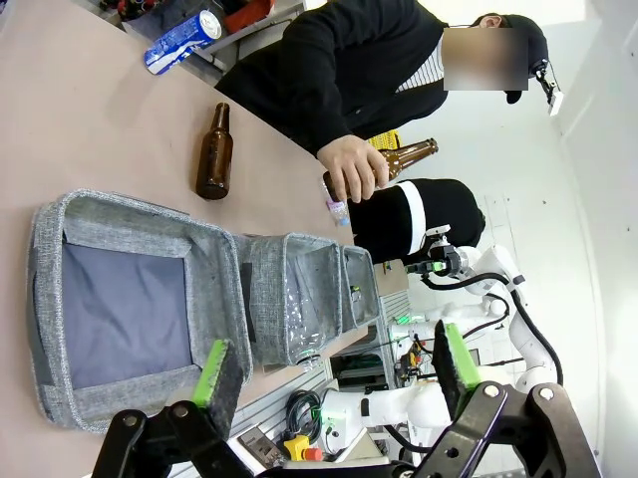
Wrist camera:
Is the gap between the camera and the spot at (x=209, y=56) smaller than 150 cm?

No.

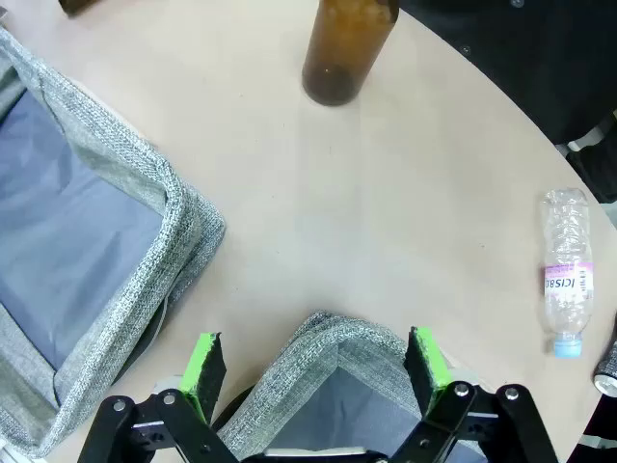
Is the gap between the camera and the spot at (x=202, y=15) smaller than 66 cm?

Yes.

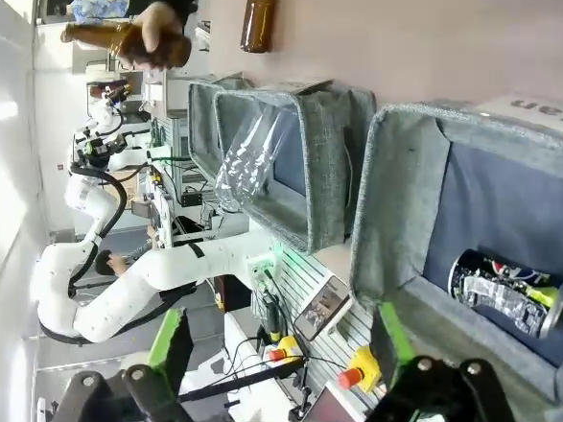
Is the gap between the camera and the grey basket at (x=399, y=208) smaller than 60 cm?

Yes.

